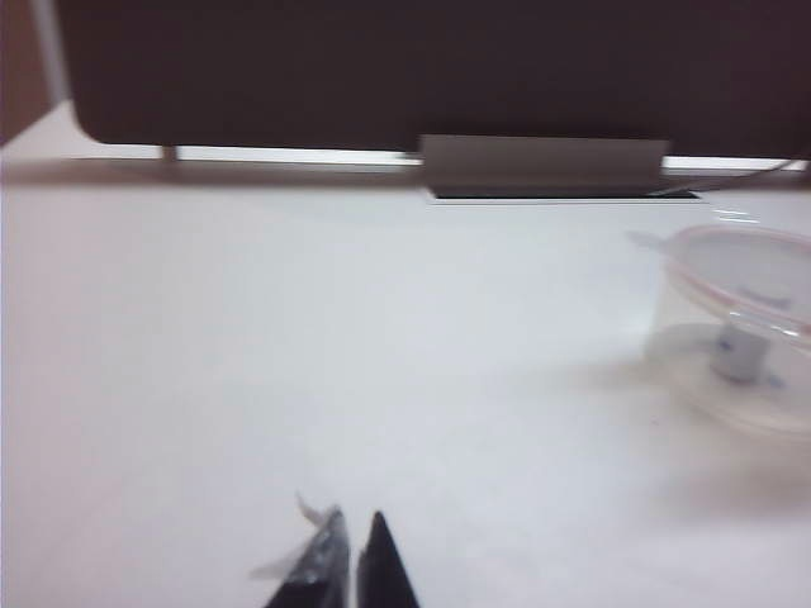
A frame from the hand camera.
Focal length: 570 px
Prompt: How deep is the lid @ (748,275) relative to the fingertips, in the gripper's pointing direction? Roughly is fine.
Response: 0.33 m

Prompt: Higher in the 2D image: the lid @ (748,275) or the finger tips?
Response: the lid @ (748,275)

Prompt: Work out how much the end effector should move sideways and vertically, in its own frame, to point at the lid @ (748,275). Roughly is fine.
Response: 0.26 m to the right / 0.11 m down

